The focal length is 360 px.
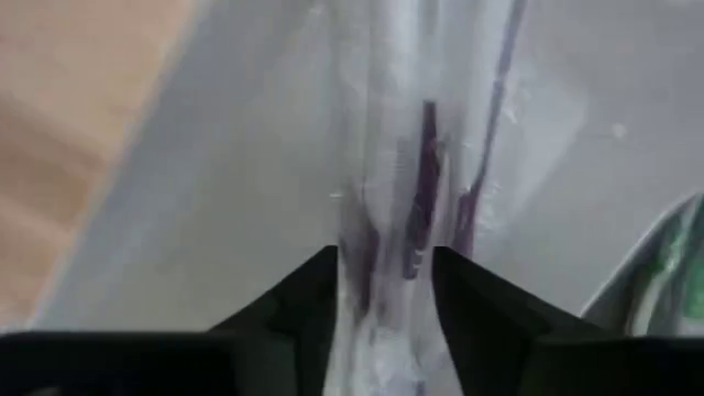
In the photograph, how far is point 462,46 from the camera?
13.8 centimetres

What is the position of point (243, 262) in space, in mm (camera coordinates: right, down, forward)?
(-49, 28, 161)

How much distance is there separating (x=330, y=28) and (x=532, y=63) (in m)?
0.083

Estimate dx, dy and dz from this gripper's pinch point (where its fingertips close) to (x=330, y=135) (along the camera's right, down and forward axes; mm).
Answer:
(-19, -45, 37)

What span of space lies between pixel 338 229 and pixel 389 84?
63 millimetres

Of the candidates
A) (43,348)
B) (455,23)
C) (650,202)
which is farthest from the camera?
(650,202)

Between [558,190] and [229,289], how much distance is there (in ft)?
0.507

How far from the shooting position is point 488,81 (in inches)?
5.63

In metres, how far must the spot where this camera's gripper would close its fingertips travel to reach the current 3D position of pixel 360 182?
0.045

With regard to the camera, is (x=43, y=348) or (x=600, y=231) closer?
(x=43, y=348)

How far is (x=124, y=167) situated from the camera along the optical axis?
14.7 centimetres

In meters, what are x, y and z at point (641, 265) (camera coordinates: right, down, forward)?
(0.134, 0.030, 0.163)

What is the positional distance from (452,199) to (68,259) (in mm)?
166

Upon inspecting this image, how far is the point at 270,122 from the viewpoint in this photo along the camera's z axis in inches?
5.78

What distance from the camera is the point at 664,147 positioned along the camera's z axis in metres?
0.154

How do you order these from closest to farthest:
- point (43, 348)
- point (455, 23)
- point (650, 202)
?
point (43, 348)
point (455, 23)
point (650, 202)

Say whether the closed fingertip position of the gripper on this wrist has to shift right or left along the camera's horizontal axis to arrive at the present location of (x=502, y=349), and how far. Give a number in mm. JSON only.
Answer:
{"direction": "right", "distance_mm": 17}

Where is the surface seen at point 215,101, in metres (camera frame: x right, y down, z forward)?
(-0.055, -0.039, 0.143)

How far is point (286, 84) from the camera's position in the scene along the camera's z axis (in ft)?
0.464

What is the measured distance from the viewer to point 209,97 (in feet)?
0.469

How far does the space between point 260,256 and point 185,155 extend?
54mm

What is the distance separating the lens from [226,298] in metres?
0.165

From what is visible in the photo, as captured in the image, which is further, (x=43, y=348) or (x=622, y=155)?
(x=622, y=155)

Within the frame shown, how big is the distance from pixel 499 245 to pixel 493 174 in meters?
0.032

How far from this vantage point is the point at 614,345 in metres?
0.041

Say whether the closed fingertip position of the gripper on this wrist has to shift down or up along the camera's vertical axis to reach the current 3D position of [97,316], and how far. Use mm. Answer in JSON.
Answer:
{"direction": "down", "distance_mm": 35}

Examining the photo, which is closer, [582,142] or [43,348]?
[43,348]
